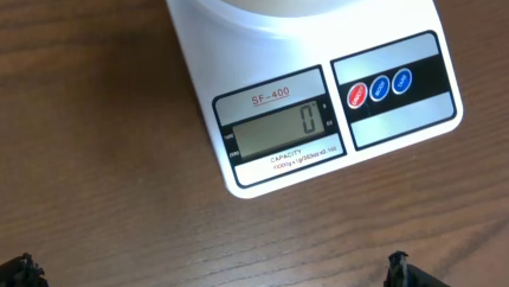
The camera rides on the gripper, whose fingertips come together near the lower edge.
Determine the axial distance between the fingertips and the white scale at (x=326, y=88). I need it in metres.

0.15

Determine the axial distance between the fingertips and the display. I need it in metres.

0.14

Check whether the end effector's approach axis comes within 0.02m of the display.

no

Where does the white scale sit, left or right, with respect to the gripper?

right

